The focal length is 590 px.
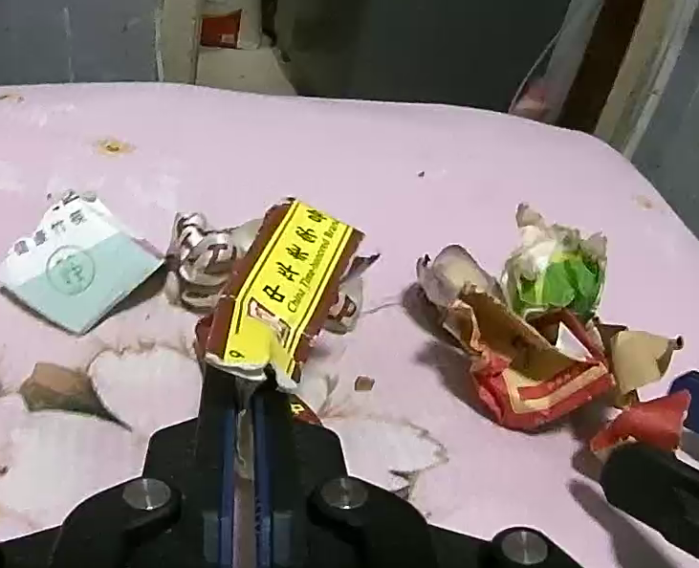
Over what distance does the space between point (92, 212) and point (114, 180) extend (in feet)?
0.16

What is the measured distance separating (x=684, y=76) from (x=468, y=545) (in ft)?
3.25

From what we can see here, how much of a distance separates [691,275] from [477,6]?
3.127 ft

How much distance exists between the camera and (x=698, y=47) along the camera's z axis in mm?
782

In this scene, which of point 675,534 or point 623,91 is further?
point 623,91

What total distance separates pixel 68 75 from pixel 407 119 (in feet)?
1.49

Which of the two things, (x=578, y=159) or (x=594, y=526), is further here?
(x=578, y=159)

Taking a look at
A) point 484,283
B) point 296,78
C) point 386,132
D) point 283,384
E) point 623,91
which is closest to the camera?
point 283,384

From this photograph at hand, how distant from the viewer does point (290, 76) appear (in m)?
1.39

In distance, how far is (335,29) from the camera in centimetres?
111.8

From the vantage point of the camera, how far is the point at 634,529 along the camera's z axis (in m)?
0.15

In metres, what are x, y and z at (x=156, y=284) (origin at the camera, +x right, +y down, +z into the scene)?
(-0.063, 0.001, 0.185)

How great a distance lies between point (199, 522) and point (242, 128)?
0.21 metres

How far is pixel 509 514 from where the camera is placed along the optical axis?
14.2 cm

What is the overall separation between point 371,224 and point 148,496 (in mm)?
169

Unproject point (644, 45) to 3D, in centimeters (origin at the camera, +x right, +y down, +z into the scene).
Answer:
(48.9, -35.7, 79.9)

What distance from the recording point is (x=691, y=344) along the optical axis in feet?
0.73

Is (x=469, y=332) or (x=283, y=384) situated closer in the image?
(x=283, y=384)

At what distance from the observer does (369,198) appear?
0.805 feet

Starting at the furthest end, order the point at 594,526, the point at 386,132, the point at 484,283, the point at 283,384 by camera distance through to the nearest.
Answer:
the point at 386,132 > the point at 484,283 > the point at 594,526 > the point at 283,384

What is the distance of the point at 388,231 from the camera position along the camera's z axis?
0.761 feet

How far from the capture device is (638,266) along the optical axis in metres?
0.25

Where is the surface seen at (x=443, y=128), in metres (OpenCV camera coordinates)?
(0.052, -0.082, 0.308)
